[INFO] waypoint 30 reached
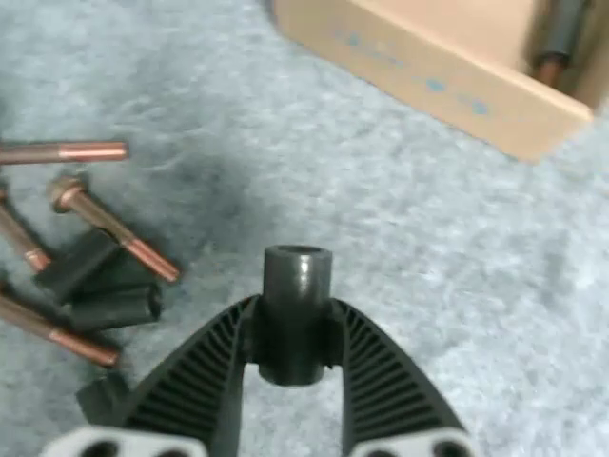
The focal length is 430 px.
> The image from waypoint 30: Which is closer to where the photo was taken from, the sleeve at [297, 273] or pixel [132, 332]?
The sleeve at [297, 273]
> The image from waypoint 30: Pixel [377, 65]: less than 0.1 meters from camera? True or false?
False
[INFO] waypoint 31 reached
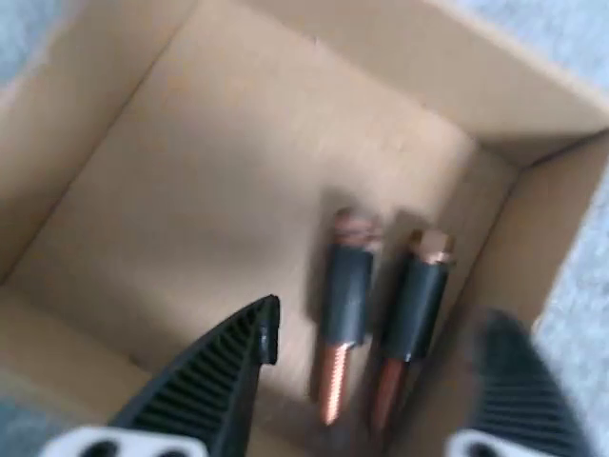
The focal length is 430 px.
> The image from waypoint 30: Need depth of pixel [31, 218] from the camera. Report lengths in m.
0.209 meters
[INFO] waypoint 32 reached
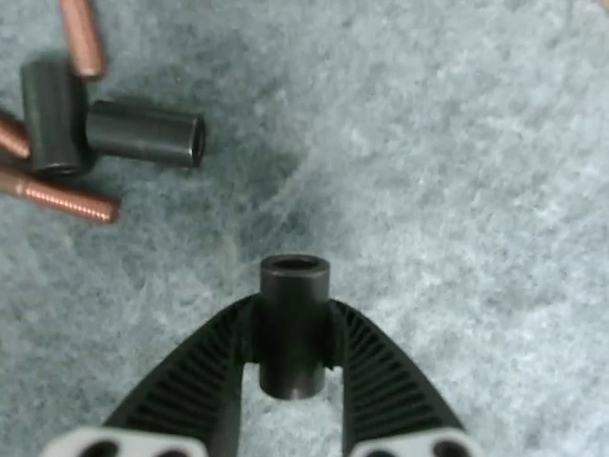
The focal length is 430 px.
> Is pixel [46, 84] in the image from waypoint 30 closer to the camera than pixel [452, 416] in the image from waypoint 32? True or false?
False
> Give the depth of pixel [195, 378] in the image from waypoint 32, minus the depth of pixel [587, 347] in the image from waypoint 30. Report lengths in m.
-0.102 meters
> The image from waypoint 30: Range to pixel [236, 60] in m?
0.227 meters
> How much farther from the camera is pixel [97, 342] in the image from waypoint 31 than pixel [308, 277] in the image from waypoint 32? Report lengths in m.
0.043 meters
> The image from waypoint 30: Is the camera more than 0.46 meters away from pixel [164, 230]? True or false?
False
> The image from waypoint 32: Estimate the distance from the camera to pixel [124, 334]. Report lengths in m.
0.146 meters
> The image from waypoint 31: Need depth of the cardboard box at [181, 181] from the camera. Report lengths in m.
0.162 meters
